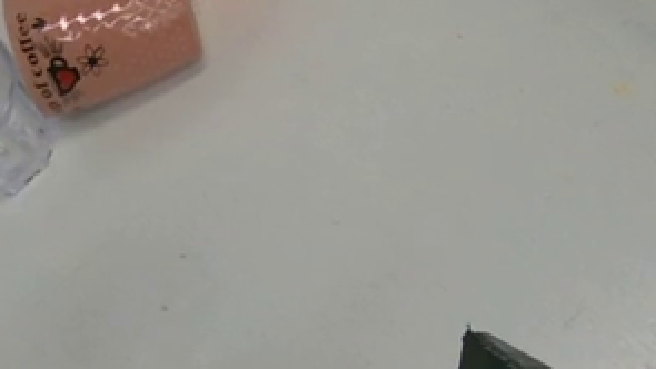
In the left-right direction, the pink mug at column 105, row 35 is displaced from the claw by 5.9 cm left.
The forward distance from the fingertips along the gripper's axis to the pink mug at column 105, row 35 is 24.1 cm.
